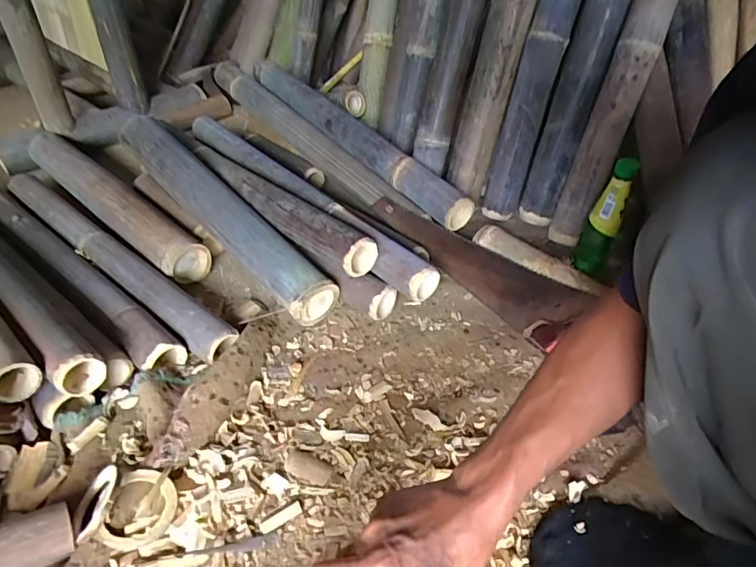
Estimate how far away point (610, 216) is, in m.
0.721
